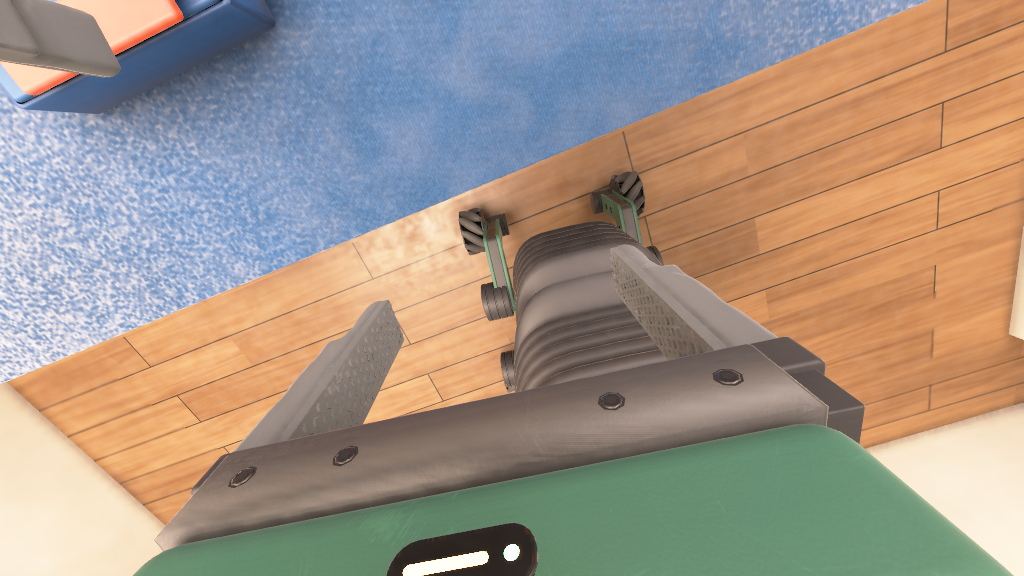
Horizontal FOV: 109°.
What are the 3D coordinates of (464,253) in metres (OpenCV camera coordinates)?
(-0.138, -0.100, 1.076)

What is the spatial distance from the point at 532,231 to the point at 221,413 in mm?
1218

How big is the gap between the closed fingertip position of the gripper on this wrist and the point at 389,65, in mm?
210

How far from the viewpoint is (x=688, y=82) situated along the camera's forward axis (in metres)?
0.285

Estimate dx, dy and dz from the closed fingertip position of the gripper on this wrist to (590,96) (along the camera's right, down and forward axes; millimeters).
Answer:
(65, -152, 101)

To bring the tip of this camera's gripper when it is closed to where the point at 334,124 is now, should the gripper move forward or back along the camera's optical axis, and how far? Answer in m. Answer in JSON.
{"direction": "forward", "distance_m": 0.103}

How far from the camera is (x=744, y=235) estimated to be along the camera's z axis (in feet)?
3.545

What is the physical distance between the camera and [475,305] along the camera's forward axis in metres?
1.138

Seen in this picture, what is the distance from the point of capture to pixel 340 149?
0.970 feet

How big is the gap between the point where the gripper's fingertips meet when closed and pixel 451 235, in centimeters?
89.9

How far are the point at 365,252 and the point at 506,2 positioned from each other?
2.988 ft

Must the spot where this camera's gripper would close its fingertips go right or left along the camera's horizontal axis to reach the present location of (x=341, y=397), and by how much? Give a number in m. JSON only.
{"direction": "left", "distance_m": 0.053}

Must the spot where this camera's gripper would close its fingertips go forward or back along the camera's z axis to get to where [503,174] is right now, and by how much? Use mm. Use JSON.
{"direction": "forward", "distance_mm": 121}

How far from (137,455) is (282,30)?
5.754 ft

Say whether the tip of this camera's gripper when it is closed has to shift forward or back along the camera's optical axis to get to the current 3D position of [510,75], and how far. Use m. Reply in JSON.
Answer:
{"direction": "forward", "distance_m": 0.094}

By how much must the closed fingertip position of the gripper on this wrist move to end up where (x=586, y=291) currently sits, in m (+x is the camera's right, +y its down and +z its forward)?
(0.114, 0.001, 0.360)

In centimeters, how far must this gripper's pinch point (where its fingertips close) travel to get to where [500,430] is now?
12.1

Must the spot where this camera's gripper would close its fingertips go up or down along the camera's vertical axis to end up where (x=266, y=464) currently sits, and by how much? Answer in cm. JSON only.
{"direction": "down", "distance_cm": 3.1}

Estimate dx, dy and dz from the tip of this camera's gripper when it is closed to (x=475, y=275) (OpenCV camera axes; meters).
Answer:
(-0.104, -0.041, 0.916)

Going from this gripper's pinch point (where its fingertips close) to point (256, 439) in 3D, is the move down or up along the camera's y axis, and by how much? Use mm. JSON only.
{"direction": "down", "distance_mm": 37}
